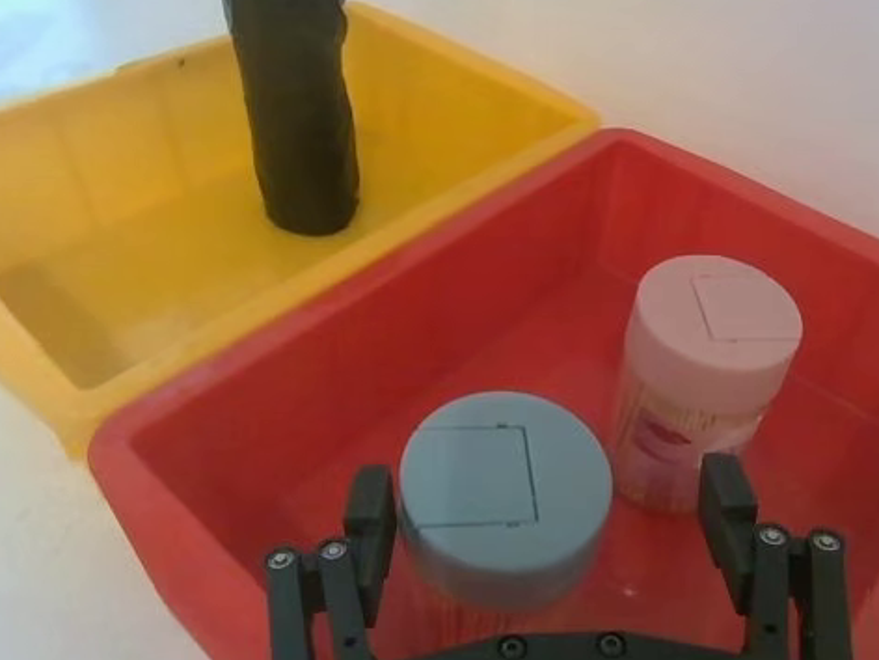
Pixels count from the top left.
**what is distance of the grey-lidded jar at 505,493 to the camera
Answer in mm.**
Depth: 162 millimeters.

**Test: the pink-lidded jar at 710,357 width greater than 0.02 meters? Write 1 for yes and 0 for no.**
1

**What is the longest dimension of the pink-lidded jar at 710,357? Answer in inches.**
Probably 3.6 inches.

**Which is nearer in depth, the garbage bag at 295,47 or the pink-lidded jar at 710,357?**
Going with the pink-lidded jar.

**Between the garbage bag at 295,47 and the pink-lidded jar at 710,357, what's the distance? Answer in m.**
Around 0.206 meters.

